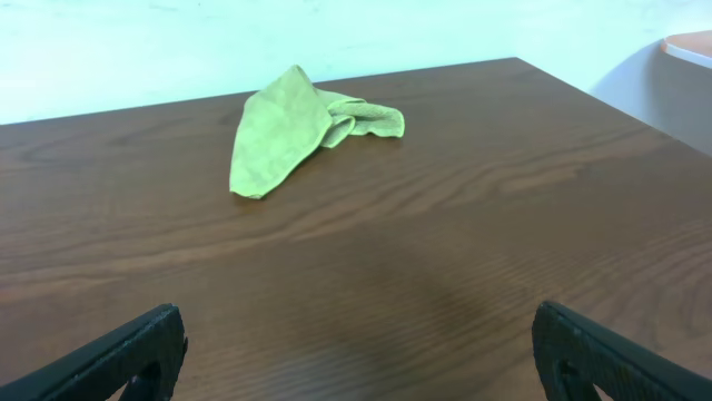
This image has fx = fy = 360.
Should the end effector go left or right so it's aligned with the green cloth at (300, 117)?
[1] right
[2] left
[2]
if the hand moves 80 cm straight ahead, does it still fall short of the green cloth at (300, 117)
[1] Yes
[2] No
[2]
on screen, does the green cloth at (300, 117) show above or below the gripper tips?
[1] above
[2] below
[1]
